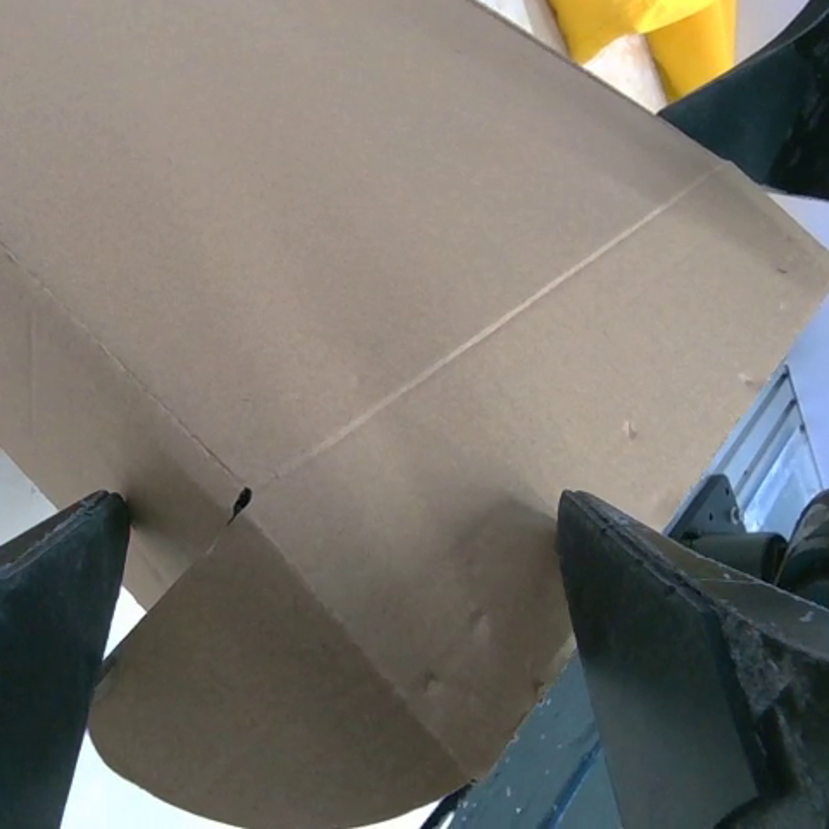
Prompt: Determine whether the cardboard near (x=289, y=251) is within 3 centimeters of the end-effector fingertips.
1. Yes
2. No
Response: 2

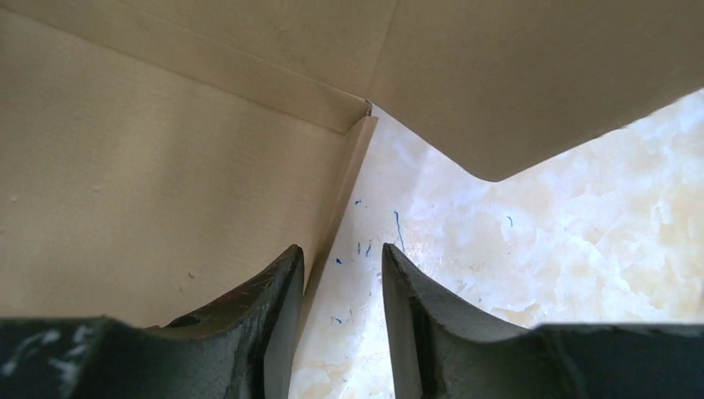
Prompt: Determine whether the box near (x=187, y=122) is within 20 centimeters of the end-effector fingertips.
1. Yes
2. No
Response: 1

